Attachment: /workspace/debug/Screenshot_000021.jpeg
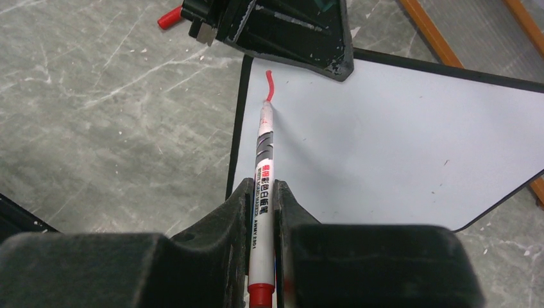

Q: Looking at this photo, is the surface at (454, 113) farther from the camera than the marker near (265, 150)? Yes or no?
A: Yes.
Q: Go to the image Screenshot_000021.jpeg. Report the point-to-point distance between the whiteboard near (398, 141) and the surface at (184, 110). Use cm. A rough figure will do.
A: 24 centimeters.
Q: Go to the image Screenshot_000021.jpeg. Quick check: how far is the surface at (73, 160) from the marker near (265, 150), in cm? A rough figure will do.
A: 26 centimeters.
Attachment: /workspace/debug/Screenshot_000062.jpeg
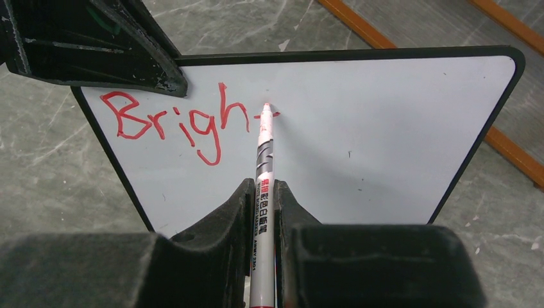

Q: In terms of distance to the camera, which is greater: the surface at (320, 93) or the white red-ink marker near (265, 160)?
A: The surface at (320, 93).
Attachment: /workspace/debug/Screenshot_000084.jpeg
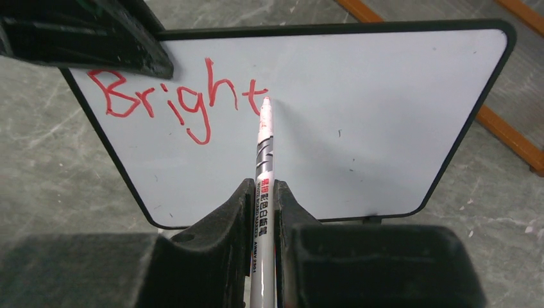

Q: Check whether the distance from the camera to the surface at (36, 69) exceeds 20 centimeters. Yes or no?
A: Yes.
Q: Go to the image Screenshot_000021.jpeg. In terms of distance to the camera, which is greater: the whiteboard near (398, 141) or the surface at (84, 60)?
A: The surface at (84, 60).
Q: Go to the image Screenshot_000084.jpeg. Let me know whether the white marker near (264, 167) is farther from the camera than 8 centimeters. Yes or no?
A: Yes.
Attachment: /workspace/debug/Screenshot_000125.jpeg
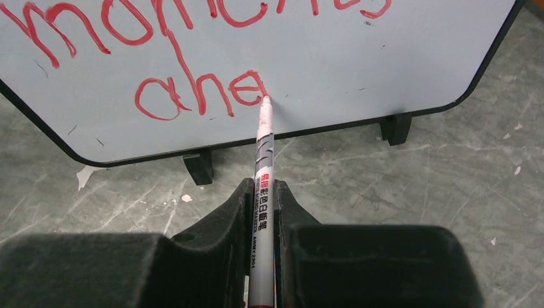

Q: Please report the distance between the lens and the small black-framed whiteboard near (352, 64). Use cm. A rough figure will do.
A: 16 centimeters.
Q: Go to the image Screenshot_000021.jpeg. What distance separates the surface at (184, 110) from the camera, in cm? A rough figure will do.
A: 33 centimeters.
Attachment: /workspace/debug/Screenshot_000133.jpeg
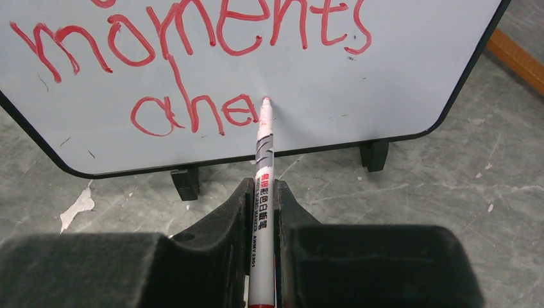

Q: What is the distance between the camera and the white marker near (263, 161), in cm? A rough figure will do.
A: 15 centimeters.
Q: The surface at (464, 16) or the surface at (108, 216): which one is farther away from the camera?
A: The surface at (108, 216).
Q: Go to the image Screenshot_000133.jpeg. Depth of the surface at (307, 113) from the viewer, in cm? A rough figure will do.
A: 19 centimeters.
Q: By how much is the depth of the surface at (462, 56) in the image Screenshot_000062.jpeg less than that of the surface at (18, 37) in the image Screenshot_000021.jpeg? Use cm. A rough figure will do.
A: 13 centimeters.
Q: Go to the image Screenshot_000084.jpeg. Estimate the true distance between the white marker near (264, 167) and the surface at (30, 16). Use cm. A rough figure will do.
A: 14 centimeters.
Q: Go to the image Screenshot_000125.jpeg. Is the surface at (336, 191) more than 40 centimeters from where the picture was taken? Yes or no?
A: No.
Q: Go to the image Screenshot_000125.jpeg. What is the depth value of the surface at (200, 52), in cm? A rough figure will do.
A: 14 centimeters.
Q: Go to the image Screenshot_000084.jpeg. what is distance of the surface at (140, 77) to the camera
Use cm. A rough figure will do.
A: 18 centimeters.
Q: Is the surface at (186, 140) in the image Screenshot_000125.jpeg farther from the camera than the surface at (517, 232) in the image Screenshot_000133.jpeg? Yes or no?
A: No.
